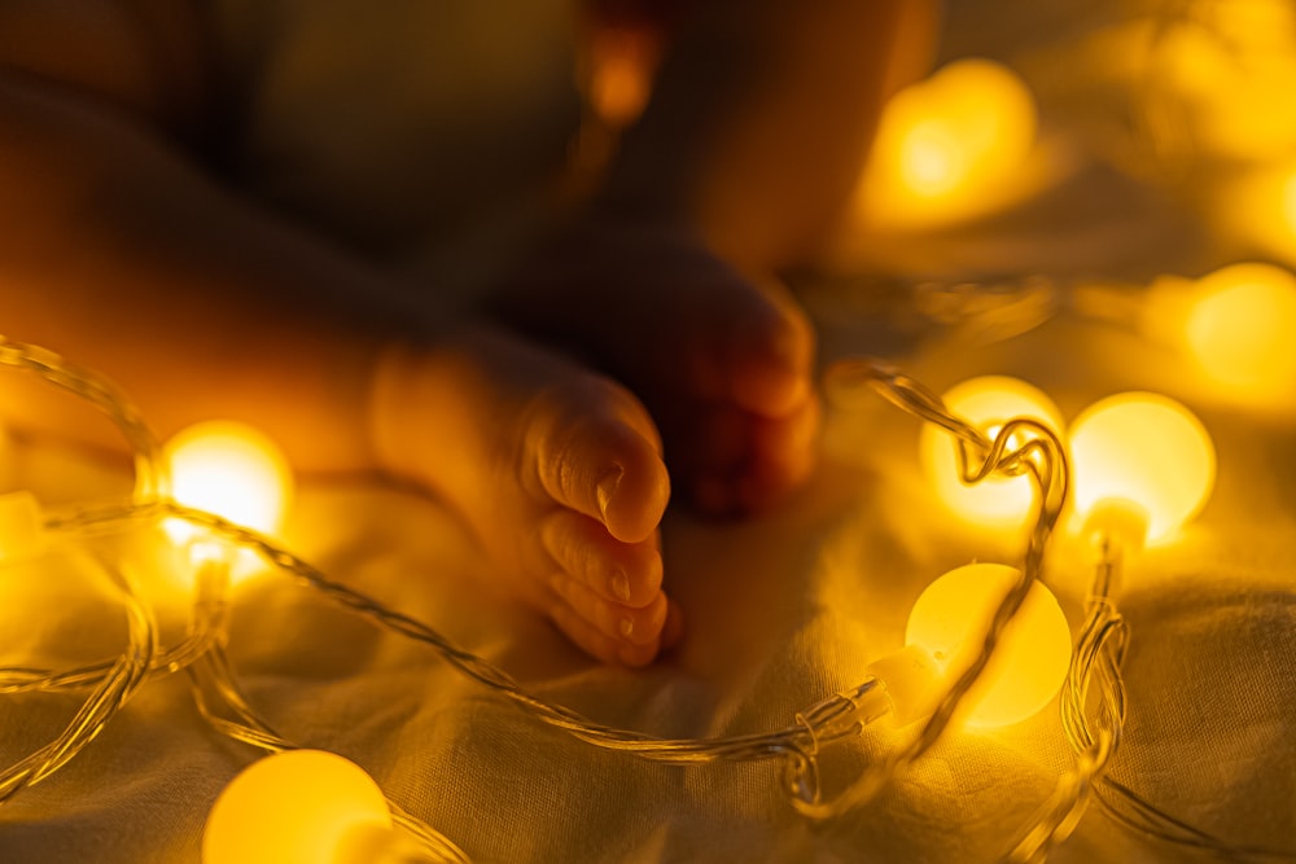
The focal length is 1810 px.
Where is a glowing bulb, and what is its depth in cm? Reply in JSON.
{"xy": [962, 641], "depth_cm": 25.0}
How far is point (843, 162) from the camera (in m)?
0.361
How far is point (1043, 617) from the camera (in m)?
0.251
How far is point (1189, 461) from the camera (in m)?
0.279
